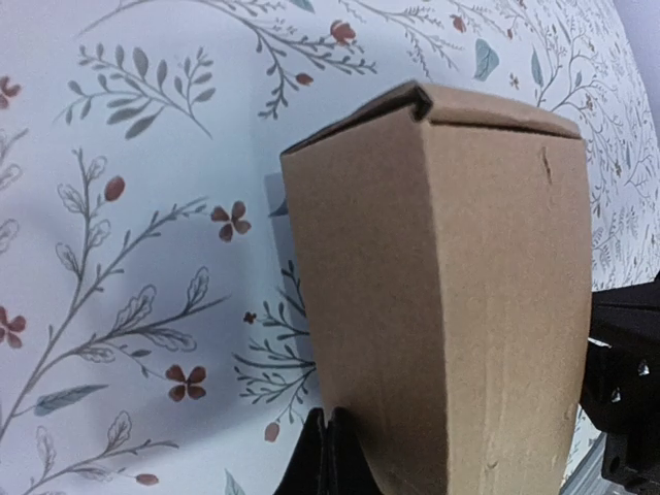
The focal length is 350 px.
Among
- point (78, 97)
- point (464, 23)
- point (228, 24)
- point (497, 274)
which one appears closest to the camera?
point (497, 274)

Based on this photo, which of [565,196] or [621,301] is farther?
[621,301]

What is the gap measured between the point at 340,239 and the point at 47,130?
9.7cm

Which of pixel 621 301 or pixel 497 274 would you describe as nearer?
pixel 497 274

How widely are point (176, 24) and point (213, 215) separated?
70mm

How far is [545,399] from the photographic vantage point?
8.0 centimetres

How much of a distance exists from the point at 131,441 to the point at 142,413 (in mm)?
13

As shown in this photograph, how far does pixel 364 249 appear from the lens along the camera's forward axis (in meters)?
0.069

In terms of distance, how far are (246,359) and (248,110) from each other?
0.083 meters

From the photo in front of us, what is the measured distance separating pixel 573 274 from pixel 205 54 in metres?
0.134

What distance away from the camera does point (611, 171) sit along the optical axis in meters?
0.239

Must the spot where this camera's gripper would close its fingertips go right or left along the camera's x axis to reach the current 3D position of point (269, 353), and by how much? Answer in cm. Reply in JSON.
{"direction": "left", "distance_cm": 1.9}

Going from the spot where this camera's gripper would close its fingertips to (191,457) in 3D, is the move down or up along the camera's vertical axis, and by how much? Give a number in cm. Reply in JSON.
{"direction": "down", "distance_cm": 2.2}

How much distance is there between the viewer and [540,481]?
88 millimetres

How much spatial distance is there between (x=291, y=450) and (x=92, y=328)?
0.082 meters

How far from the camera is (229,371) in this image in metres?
0.107

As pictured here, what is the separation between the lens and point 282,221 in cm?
11.5

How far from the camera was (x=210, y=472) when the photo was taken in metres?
0.103

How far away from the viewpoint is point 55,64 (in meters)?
0.082

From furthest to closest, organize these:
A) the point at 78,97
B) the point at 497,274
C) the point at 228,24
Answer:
the point at 228,24 > the point at 78,97 > the point at 497,274

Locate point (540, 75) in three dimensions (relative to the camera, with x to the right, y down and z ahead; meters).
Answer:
(0.144, -0.112, 0.189)

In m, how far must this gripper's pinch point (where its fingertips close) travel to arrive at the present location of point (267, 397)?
0.029

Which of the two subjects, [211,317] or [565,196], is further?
[211,317]

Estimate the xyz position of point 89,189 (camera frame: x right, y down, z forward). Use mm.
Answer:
(-72, -16, 89)

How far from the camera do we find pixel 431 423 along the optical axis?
0.061 meters

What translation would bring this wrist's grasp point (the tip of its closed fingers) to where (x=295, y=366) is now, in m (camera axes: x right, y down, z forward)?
(-0.011, -0.009, 0.024)

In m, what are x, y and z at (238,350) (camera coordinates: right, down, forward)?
(-0.029, 0.035, 0.109)
